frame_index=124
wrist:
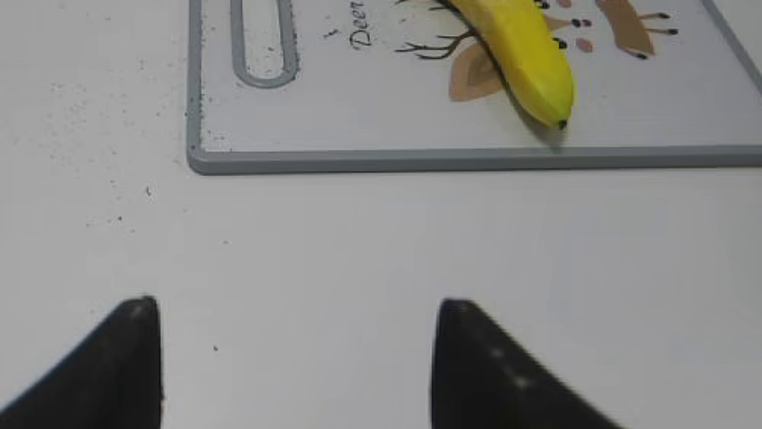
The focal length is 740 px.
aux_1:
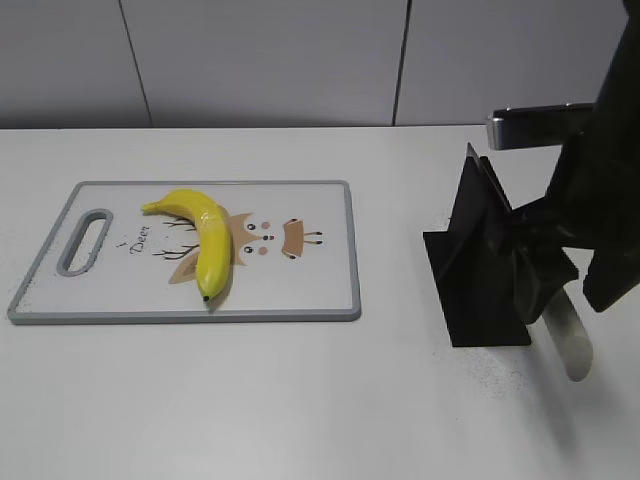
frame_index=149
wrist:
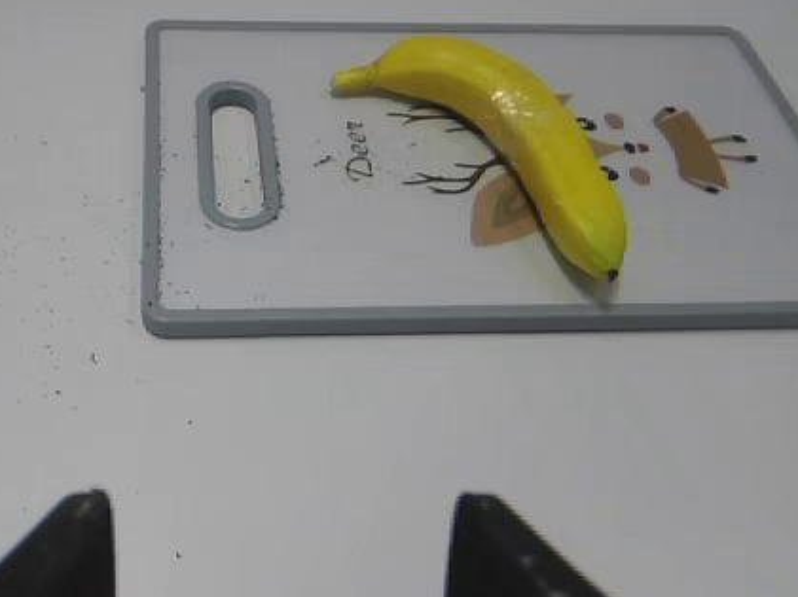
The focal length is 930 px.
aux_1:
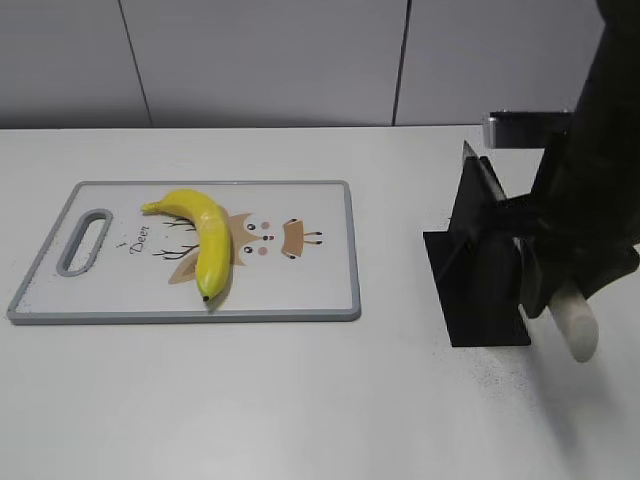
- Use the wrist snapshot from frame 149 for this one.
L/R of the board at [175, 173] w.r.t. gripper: Left
